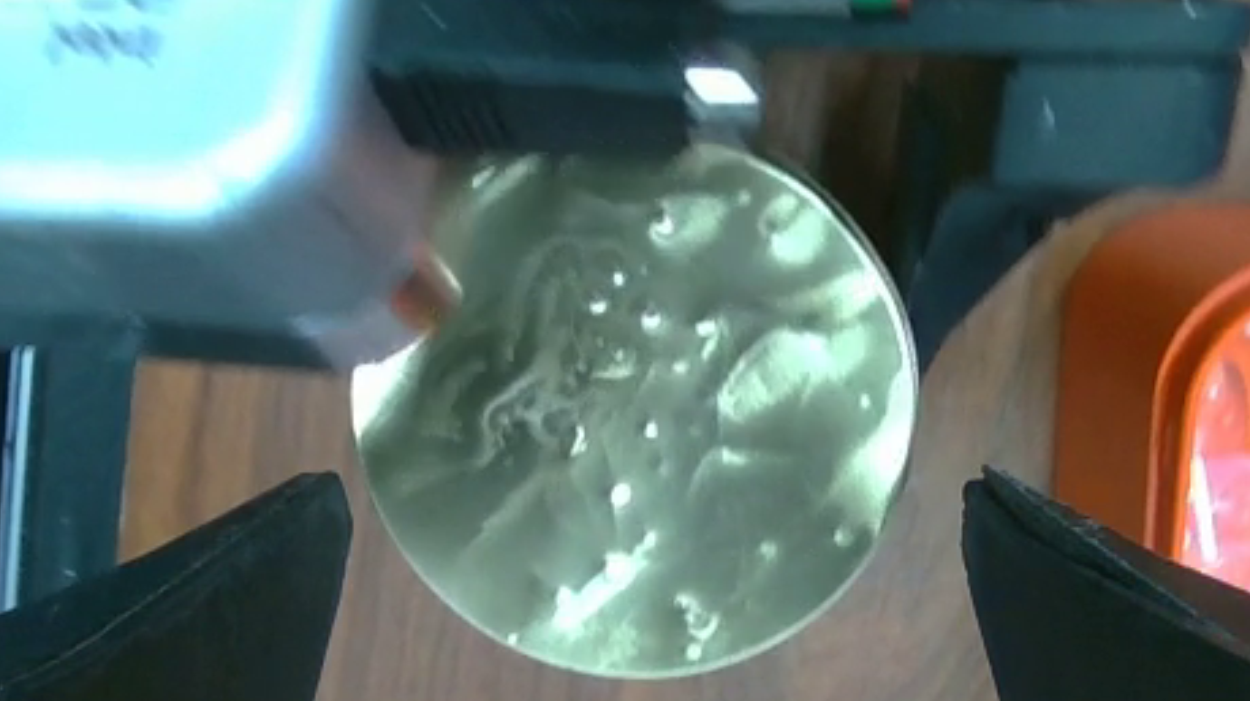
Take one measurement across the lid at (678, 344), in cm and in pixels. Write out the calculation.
Real size ≈ 8.0 cm
Edges: (513, 647), (777, 165)
Size in the image = √((777 - 513)² + (647 - 165)²) = 550 px
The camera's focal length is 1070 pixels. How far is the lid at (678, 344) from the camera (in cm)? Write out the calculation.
Depth = focal length × real size / size in the image = 1070 × 8.0 / 550 = 15.6 cm
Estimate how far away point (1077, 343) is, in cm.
20.8
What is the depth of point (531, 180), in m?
0.147
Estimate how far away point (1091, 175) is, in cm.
10.0
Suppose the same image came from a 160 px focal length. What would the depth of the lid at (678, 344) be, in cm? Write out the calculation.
Depth = focal length × real size / size in the image = 160 × 8.0 / 550 = 2.3 cm
